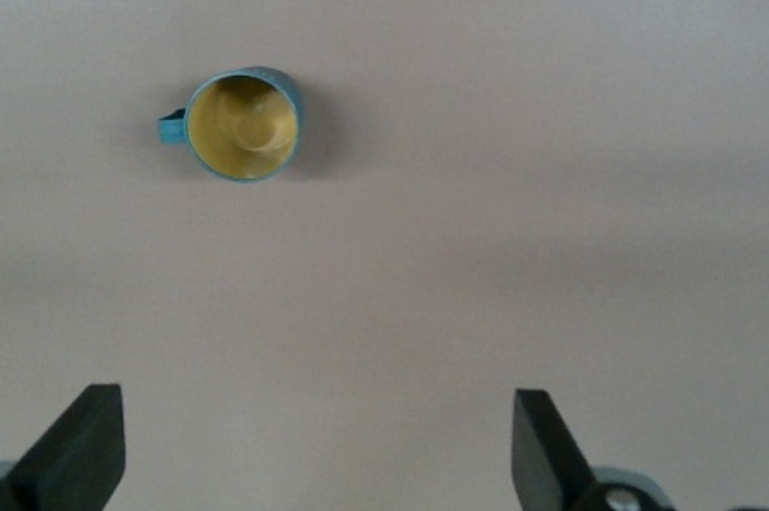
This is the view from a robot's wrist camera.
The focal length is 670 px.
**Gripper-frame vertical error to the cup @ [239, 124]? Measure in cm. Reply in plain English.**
For the arm to point straight at the cup @ [239, 124], its up/down shift in the gripper frame is 4.5 centimetres up.

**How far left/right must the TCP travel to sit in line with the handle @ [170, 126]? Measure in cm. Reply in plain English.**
The side-to-side move that centers the gripper on the handle @ [170, 126] is 13.1 centimetres left.

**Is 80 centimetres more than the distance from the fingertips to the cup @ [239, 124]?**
Yes.

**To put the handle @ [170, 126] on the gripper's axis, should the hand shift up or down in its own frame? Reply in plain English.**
In the end effector's frame, pointing straight at the handle @ [170, 126] requires the gripper to move up.

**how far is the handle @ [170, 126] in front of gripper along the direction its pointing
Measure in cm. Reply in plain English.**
Moving straight along its axis, the tool tip reaches the level of the handle @ [170, 126] after 33.4 centimetres.

